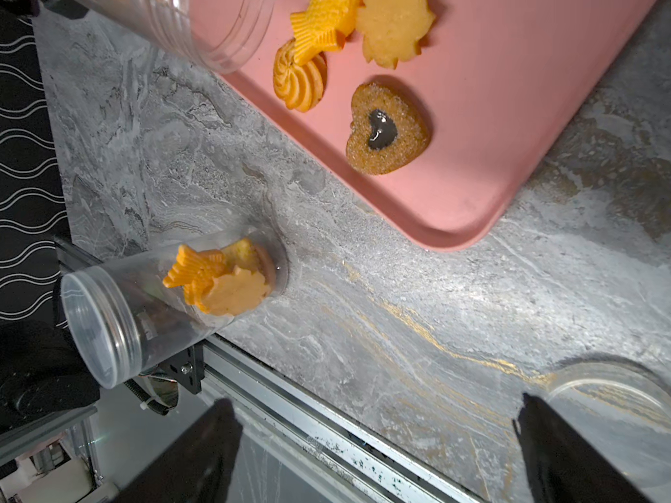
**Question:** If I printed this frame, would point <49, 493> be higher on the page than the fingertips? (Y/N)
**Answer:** N

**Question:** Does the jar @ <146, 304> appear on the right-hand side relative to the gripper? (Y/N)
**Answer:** N

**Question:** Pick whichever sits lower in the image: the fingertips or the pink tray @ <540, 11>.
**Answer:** the fingertips

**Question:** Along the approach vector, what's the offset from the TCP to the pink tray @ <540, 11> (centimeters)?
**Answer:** 10.7 centimeters

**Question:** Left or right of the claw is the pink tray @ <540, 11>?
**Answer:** right

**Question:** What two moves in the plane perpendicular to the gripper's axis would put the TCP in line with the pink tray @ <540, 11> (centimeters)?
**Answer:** right by 6.8 centimeters, up by 10.5 centimeters

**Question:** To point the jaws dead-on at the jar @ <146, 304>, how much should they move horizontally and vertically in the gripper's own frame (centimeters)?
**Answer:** left by 13.7 centimeters, down by 3.2 centimeters

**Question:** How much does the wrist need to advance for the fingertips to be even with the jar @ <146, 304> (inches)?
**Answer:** 3.5 inches

